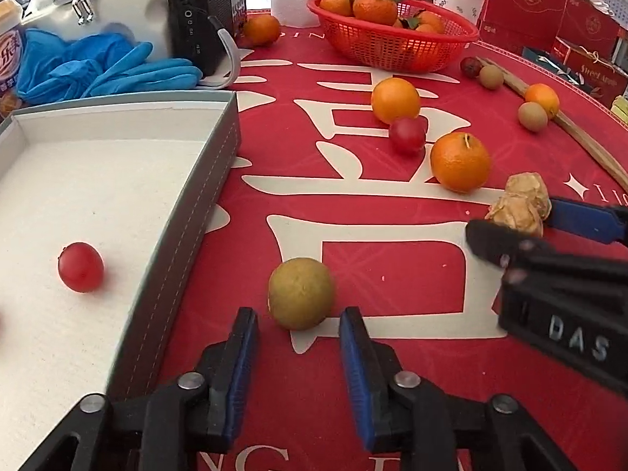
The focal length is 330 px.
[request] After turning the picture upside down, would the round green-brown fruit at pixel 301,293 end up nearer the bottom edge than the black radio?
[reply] No.
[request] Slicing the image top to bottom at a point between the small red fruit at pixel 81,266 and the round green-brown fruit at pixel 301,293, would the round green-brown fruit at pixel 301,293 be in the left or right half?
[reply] Right.
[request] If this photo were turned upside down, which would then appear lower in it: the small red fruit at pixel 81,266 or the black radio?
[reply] The black radio.
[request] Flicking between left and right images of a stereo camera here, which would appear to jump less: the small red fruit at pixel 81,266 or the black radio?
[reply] The black radio.
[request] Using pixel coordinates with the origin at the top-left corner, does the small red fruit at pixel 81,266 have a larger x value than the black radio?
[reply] No.
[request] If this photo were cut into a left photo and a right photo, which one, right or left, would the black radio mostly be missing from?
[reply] Right.
